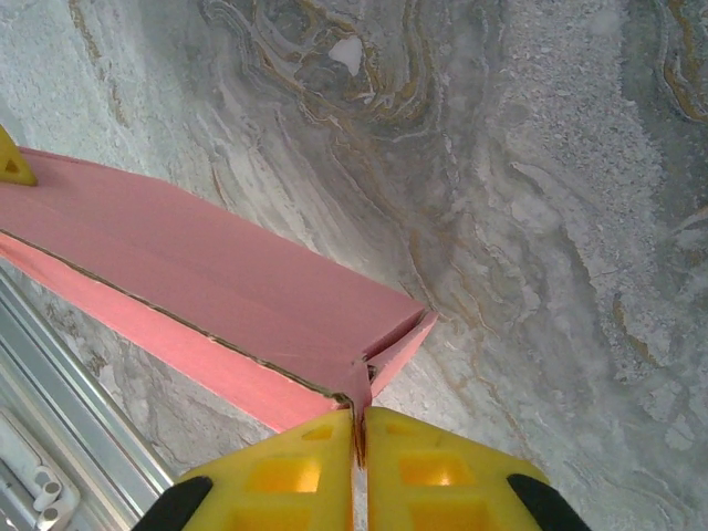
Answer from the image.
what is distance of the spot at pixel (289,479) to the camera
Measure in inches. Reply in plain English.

The camera sees the spot at pixel (289,479) at a depth of 2.9 inches.

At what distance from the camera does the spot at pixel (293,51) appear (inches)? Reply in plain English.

From the lens, the spot at pixel (293,51) is about 9.9 inches away.

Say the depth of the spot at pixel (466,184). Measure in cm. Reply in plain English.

The spot at pixel (466,184) is at a depth of 22.6 centimetres.

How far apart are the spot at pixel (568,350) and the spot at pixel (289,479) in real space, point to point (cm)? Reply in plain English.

A straight line from the spot at pixel (568,350) to the spot at pixel (289,479) would be 18.6 centimetres long.

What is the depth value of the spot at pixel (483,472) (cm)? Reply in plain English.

From where the picture was taken, the spot at pixel (483,472) is about 6.4 centimetres away.

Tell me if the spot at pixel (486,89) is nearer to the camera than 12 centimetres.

no

